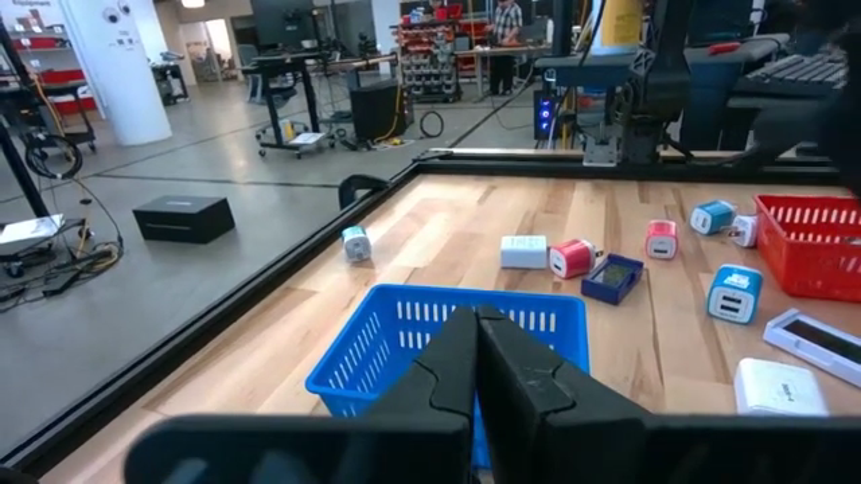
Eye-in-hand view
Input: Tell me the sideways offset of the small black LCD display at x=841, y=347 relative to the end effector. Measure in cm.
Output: 26.8 cm to the right
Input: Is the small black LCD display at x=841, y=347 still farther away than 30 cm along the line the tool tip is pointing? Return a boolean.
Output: False
